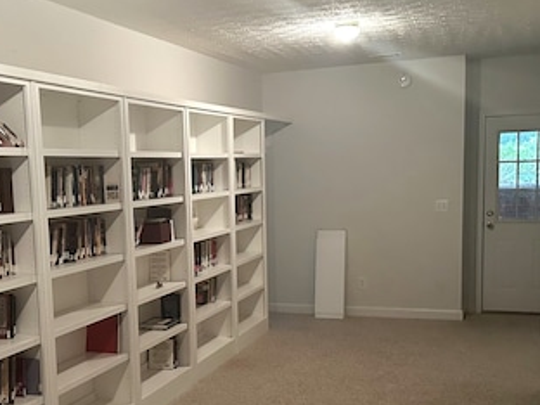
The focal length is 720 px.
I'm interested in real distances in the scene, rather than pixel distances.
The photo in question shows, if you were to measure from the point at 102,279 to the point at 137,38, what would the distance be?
6.02 ft

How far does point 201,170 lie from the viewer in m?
5.79

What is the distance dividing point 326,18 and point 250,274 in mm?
2592

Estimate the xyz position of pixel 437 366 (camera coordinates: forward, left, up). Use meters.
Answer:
(5.66, -1.26, -1.25)

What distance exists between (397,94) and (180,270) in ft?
11.2

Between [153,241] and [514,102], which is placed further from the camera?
[514,102]

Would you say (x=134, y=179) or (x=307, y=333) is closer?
(x=134, y=179)

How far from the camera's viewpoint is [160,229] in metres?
4.79

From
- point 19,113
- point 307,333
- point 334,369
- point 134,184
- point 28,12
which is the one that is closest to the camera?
point 19,113

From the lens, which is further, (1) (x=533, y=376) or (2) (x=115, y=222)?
(1) (x=533, y=376)

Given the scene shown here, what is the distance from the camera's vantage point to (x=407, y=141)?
7469 mm

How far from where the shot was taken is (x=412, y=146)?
7.46m

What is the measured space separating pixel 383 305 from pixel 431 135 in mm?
1753

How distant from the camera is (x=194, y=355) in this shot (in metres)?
5.14

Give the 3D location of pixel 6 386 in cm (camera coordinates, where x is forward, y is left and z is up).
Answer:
(325, 125, -87)

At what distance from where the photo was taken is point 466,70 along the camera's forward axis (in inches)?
293

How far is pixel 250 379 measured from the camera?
17.2 feet

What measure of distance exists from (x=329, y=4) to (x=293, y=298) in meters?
3.92

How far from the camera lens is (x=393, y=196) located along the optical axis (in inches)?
297

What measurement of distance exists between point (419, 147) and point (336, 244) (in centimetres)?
124

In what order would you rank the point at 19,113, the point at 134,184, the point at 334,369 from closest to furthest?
the point at 19,113 < the point at 134,184 < the point at 334,369

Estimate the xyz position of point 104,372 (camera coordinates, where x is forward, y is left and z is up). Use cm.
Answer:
(424, 100, -103)

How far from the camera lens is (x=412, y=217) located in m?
7.50
